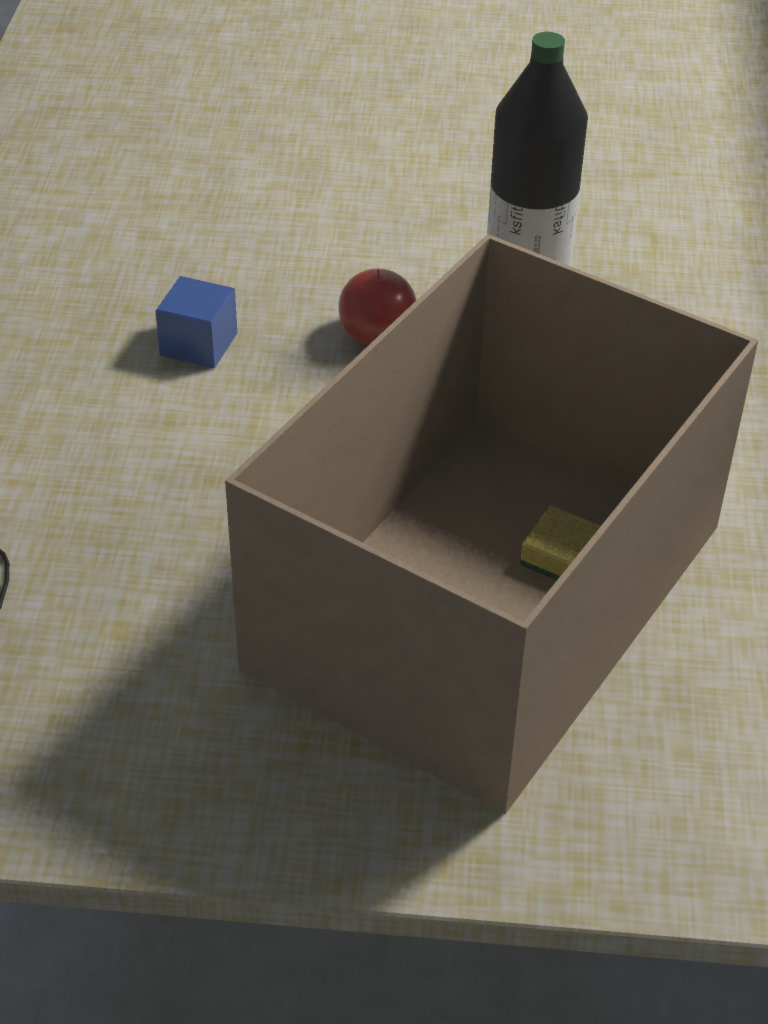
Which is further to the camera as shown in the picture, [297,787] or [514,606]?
[514,606]

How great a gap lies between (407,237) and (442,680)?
2.410ft

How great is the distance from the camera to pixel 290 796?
132.1cm

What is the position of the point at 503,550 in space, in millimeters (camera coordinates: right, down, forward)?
(107, 35, 1509)

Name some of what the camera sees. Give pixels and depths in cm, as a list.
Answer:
- bottle [538,155]: 157.9 cm

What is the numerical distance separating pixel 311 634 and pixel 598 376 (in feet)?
1.24

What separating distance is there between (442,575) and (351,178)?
628 mm

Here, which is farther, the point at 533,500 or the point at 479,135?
the point at 479,135

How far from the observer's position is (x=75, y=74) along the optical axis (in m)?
2.08

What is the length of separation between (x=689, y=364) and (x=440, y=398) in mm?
231

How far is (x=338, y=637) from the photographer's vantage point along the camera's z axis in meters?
1.30

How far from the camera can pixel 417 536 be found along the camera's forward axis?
59.84 inches

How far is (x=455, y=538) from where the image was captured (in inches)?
59.80

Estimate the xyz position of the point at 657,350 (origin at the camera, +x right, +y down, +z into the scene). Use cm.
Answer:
(23.5, -13.9, 144.5)

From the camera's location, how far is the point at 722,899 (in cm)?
126.0

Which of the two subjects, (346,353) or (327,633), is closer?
(327,633)

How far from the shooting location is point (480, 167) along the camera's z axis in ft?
6.39

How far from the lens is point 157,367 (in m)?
1.69
